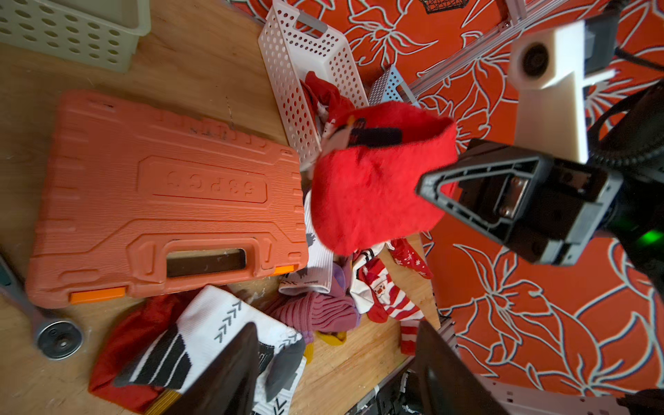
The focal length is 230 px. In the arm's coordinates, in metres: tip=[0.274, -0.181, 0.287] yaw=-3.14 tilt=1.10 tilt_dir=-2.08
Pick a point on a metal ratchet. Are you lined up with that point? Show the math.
Metal ratchet: at (58, 330)
Going straight down, the gripper lands at: (188, 320)
Offset right in the picture ~ -0.092 m
Offset up in the picture ~ -0.006 m
Picture right, in the arm's axes = (cos(yaw), sin(yaw)) = (cos(-3.14), sin(-3.14)) = (-1.000, -0.002)
Picture up, in the arm's axes = (-sin(yaw), cos(yaw)) = (0.002, -1.000)
Move = offset right * picture right + offset up * picture up = -0.092 * (-1.000, -0.002) + (-0.006) * (0.002, -1.000) = (0.092, 0.006) m
Goal = tip + move = (0.274, -0.181) + (0.092, 0.006) = (0.366, -0.175) m
Distance to move = sqrt(0.092**2 + 0.006**2) = 0.092 m
Lined up (within 0.02 m)? 0.092 >= 0.02, so no
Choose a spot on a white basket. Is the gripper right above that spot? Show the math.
White basket: at (284, 65)
Going straight down, the gripper lands at: (188, 320)
Offset right in the picture ~ 0.058 m
Offset up in the picture ~ 0.385 m
Picture right, in the arm's axes = (cos(yaw), sin(yaw)) = (cos(-3.14), sin(-3.14)) = (-1.000, -0.002)
Picture up, in the arm's axes = (-sin(yaw), cos(yaw)) = (0.002, -1.000)
Move = offset right * picture right + offset up * picture up = 0.058 * (-1.000, -0.002) + 0.385 * (0.002, -1.000) = (-0.057, -0.385) m
Goal = tip + move = (0.274, -0.181) + (-0.057, -0.385) = (0.217, -0.566) m
Distance to move = sqrt((-0.057)**2 + (-0.385)**2) = 0.389 m
Lined up (within 0.02 m)? 0.389 >= 0.02, so no
